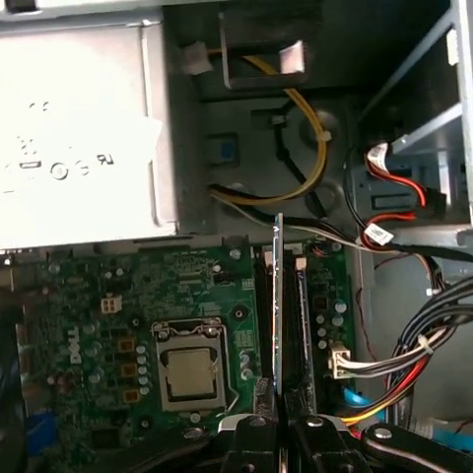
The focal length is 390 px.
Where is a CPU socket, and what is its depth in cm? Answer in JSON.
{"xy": [191, 347], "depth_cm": 28.1}
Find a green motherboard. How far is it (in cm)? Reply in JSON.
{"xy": [143, 337], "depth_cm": 28.4}
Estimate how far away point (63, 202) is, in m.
0.14
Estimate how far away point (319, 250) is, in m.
0.28
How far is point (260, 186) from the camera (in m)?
0.29
